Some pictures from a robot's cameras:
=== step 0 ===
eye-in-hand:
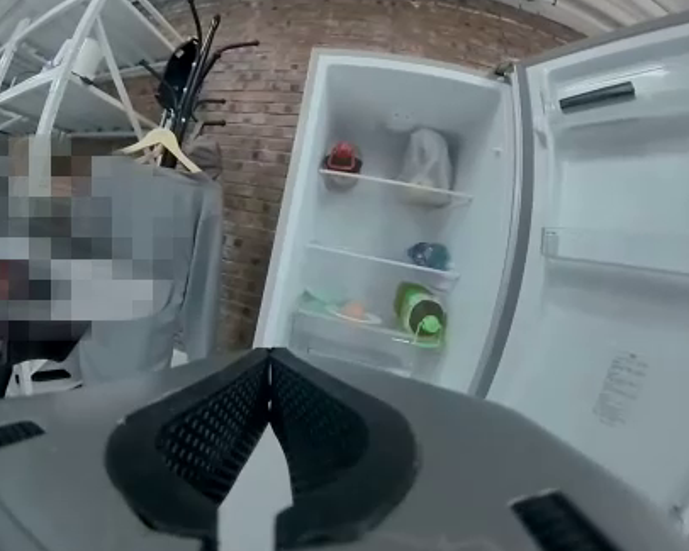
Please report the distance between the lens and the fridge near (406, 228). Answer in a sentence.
The fridge near (406, 228) is at a depth of 92.9 cm.
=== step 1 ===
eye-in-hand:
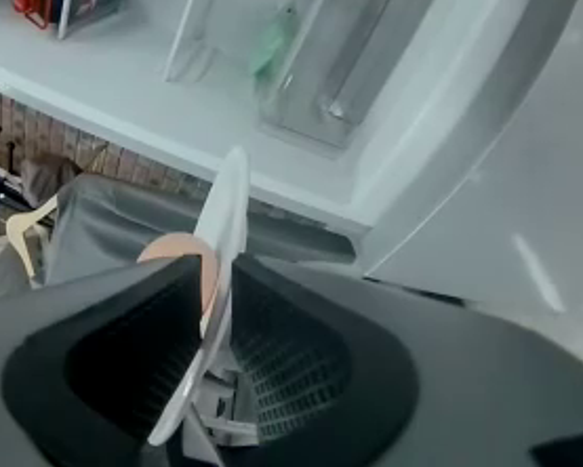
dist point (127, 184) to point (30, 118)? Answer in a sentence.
Between point (127, 184) and point (30, 118), the distance is 75.9 cm.
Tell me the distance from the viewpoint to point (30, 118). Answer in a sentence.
The estimated depth of point (30, 118) from the camera is 87.3 cm.
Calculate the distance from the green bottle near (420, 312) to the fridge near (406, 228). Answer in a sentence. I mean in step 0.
The Euclidean distance from the green bottle near (420, 312) to the fridge near (406, 228) measures 37.8 cm.
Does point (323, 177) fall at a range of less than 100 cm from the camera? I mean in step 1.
Yes.
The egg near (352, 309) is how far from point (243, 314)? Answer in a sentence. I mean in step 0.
As the crow flies, point (243, 314) to the egg near (352, 309) is 63.5 cm.
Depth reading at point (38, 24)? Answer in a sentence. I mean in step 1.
The range from the camera to point (38, 24) is 30.5 cm.
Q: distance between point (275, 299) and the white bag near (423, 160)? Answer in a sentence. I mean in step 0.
Going straight from point (275, 299) to the white bag near (423, 160) covers 58.3 cm.
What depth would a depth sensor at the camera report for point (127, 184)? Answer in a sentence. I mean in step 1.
Point (127, 184) is at a depth of 56.7 cm.
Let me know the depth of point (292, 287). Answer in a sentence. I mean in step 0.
Looking through the camera, point (292, 287) is about 62.8 cm away.
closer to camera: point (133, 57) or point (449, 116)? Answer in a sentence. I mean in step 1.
For point (133, 57) versus point (449, 116), closer to the camera is point (449, 116).
